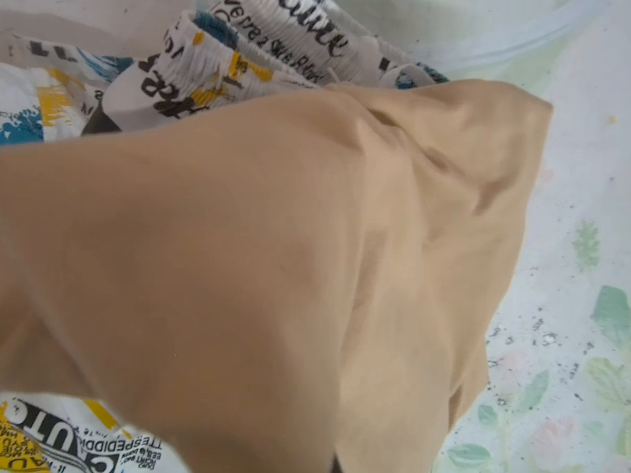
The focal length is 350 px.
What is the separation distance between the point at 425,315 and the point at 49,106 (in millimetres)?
195

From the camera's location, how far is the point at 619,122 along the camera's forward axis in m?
0.266

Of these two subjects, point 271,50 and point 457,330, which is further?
point 457,330

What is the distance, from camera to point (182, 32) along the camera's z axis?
0.420 ft

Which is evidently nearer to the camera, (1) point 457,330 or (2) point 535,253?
(1) point 457,330

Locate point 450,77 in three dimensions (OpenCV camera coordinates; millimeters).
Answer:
(83, -94, 225)

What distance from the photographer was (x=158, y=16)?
6.72 inches

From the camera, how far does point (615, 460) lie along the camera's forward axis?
34.0 centimetres

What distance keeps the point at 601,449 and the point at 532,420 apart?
75 millimetres

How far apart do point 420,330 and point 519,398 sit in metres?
0.172

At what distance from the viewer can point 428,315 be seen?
0.180m

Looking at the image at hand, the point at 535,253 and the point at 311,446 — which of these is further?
the point at 535,253

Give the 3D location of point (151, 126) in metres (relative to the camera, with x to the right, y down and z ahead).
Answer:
(-0.067, -0.042, 0.133)

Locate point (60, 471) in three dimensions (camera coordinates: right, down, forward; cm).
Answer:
(-12.3, 10.5, 16.6)

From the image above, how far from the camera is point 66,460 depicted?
16.6cm

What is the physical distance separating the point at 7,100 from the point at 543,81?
0.310 m

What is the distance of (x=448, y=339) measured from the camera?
19.3 cm

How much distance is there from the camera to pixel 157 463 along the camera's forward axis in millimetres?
177

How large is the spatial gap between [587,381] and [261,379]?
325 mm

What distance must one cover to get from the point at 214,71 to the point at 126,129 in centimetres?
4.2

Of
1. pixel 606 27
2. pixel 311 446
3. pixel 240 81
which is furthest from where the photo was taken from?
pixel 606 27

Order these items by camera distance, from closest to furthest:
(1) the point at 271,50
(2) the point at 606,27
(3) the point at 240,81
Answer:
(3) the point at 240,81 < (1) the point at 271,50 < (2) the point at 606,27

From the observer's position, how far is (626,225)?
0.943 feet
